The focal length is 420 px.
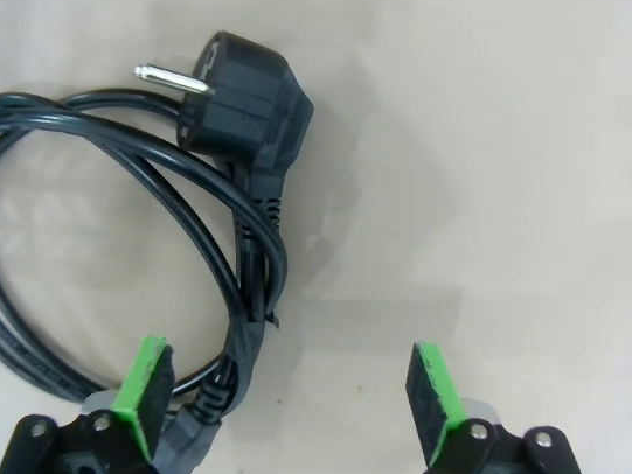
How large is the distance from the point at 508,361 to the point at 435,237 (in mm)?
74

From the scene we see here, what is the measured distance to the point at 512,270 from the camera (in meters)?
0.162

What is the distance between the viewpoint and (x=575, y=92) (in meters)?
0.139

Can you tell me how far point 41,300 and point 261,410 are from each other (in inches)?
4.63

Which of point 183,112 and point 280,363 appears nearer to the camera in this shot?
point 183,112

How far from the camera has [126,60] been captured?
14.0 cm

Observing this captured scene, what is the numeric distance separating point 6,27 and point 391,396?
24.3 centimetres

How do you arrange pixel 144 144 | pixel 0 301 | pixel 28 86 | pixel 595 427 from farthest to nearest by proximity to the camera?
pixel 595 427 → pixel 0 301 → pixel 28 86 → pixel 144 144

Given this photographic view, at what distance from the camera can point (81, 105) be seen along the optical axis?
139 millimetres

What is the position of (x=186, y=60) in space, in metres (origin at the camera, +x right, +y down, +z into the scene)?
(-0.048, -0.064, 0.140)

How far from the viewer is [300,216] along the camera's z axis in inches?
6.18

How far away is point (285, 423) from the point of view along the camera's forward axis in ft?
0.617

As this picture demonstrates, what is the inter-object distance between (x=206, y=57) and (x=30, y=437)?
11.5 cm

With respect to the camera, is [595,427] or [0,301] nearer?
[0,301]

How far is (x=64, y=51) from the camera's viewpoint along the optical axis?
0.457ft

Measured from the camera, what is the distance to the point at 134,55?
140 millimetres

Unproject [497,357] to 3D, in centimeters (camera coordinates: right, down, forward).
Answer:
(8.2, 5.5, 17.6)
